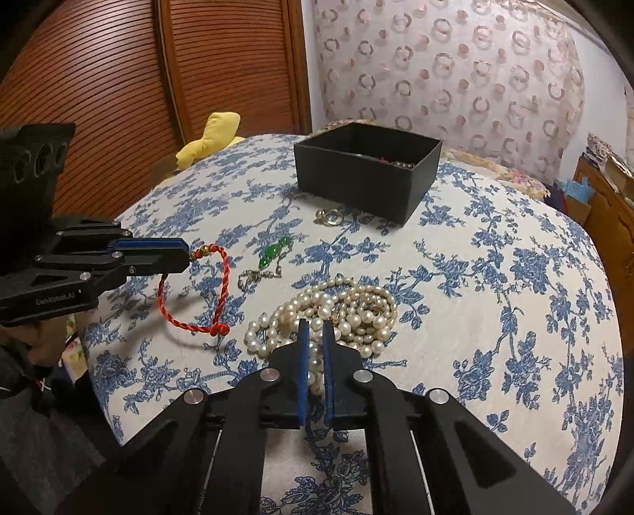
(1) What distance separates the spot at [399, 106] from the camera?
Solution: 163.1 cm.
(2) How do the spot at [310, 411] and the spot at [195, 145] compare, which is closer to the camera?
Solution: The spot at [310, 411].
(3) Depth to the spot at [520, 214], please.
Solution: 22.3 cm.
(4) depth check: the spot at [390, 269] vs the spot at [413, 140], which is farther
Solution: The spot at [413, 140].
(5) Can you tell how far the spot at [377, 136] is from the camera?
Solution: 28.5 cm.
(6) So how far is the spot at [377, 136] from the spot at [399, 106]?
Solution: 188.6 cm.
